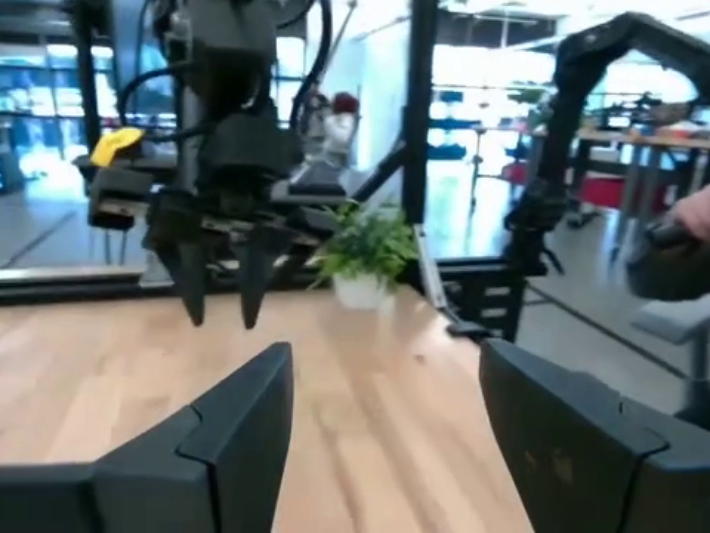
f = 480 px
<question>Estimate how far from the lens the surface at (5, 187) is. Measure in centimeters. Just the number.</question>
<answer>482.5</answer>
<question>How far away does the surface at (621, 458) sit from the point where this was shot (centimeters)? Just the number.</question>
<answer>6.2</answer>
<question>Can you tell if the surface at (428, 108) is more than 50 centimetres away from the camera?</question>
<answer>yes</answer>
